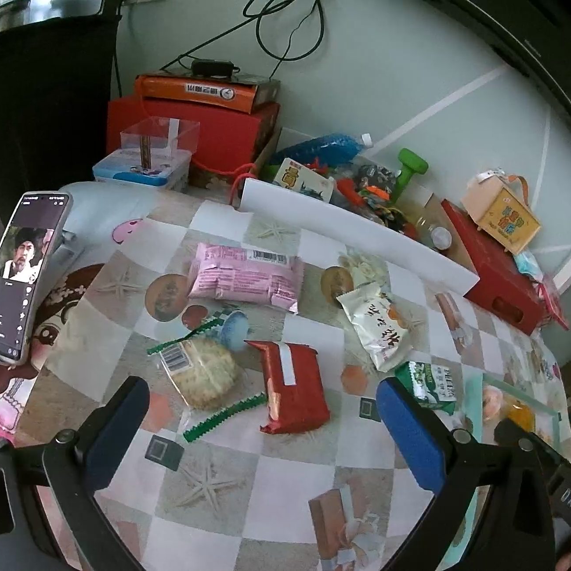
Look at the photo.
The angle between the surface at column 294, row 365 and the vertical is 87°.
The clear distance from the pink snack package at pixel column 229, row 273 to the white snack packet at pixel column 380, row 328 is 4.2 centimeters.
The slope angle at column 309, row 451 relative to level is 0°.
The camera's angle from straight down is 43°.
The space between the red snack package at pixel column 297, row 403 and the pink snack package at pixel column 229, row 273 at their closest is 3.9 centimeters.
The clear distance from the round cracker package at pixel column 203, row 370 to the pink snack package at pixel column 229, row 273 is 4.0 centimeters.
